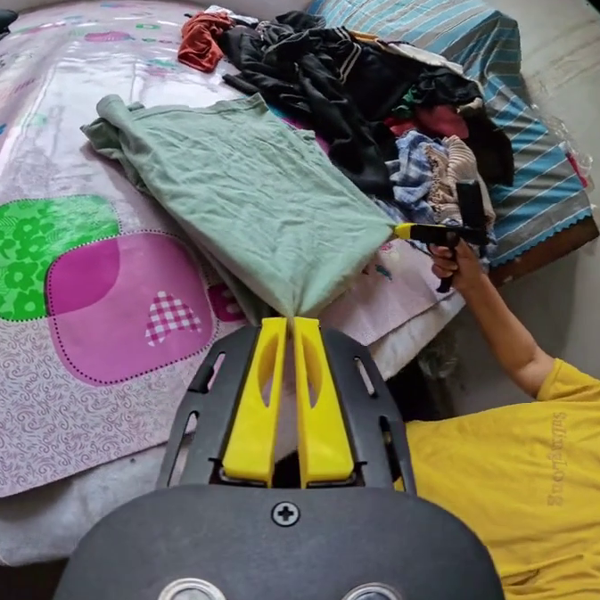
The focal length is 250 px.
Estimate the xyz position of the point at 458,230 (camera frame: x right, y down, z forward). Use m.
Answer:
(0.260, -0.117, 0.361)

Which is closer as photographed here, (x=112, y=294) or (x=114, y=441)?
(x=114, y=441)

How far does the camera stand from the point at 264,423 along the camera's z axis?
0.071 meters

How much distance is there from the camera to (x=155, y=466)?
0.138 m

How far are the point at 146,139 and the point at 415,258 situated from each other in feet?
1.781

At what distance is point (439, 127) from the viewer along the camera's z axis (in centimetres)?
69.0

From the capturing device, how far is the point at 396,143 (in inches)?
23.44

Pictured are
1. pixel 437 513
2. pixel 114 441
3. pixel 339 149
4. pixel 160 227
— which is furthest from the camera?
pixel 339 149

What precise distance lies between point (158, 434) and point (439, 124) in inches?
42.26

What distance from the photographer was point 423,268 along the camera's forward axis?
0.549m

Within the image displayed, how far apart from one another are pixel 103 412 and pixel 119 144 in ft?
0.968

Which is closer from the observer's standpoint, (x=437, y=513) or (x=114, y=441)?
(x=437, y=513)

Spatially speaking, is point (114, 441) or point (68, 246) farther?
point (68, 246)

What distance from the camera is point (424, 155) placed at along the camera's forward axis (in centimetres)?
58.0

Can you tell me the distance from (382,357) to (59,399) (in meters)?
0.368

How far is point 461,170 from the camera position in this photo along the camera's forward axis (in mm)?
579

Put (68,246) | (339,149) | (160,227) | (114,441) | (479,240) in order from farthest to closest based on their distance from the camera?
(339,149) > (479,240) > (160,227) > (68,246) > (114,441)

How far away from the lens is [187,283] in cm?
21.1

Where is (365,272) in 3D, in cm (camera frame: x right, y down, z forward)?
(10.2, -4.4, 38.1)

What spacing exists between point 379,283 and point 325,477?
1.193 feet

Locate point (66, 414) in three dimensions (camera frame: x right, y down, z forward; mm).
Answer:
(-166, 78, 116)

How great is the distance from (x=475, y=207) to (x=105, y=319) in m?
0.507

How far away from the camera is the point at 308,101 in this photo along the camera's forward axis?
504 mm
